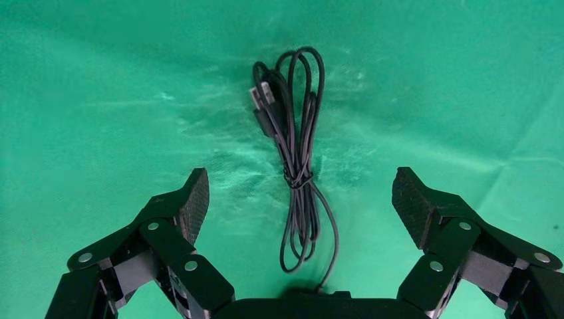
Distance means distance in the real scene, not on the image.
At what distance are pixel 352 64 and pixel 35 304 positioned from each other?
26.8cm

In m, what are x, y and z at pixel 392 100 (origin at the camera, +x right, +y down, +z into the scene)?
(0.073, -0.042, 0.195)

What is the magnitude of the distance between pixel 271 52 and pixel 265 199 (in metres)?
0.096

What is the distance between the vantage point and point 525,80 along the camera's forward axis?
0.694ft

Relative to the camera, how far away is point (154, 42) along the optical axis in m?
0.157

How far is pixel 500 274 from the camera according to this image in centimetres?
9.3

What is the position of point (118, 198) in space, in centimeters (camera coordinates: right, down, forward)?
(-10.5, 2.3, 18.3)

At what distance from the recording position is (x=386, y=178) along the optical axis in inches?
8.52

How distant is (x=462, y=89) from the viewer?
0.203m

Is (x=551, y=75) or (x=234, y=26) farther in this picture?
(x=551, y=75)

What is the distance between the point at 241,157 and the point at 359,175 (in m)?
0.086

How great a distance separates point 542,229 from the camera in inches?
10.61

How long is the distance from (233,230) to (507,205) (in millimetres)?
235

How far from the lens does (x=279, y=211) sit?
208 millimetres

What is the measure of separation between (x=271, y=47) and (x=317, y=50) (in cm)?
2.8

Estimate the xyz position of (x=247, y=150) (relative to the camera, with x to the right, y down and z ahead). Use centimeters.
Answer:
(-2.4, -0.8, 18.8)

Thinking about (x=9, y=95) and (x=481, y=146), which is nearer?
(x=9, y=95)

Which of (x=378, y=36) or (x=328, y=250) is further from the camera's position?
(x=328, y=250)

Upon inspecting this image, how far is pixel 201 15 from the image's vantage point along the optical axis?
0.157 metres

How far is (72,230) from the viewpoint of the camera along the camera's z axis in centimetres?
18.5

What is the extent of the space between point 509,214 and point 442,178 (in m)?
0.087
